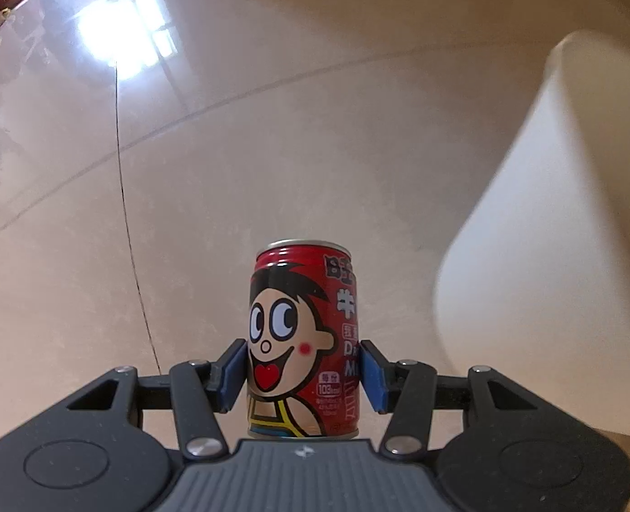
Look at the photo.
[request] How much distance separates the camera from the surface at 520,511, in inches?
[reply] 1.4in
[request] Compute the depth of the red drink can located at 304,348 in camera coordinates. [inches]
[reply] 4.6in
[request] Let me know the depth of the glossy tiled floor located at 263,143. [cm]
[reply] 39.8cm
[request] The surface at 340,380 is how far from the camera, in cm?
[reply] 11.6cm
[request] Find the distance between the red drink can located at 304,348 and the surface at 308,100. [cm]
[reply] 38.4cm
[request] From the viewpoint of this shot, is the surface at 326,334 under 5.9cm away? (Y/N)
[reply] N
